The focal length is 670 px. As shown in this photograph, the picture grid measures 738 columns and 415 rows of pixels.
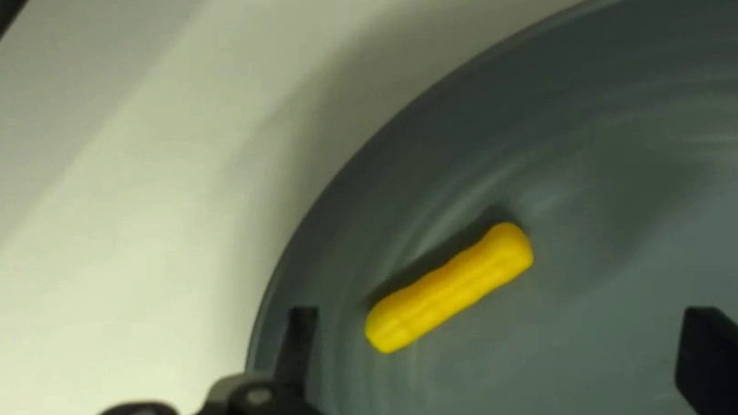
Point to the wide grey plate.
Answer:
(600, 370)

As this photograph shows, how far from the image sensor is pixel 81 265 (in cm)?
20.8

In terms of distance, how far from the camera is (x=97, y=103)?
0.19 m

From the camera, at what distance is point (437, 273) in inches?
7.58

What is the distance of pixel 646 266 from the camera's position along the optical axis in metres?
0.20

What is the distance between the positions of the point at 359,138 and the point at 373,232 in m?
0.03

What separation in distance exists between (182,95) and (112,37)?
0.02 m

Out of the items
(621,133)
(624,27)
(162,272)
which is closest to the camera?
(624,27)

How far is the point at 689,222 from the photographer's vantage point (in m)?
0.19

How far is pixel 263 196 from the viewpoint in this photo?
0.20 metres

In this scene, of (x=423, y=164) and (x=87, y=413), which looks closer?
(x=423, y=164)

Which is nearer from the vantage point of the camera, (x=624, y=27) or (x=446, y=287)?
(x=624, y=27)

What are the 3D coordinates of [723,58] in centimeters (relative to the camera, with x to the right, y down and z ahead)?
(8.7, -3.6, 16.6)

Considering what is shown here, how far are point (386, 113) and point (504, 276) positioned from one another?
0.187 feet

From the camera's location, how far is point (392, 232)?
190mm

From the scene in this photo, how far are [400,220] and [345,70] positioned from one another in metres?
0.04

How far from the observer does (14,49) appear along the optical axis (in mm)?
180

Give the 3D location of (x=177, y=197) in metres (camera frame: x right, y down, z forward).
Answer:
(-0.057, -0.003, 0.197)
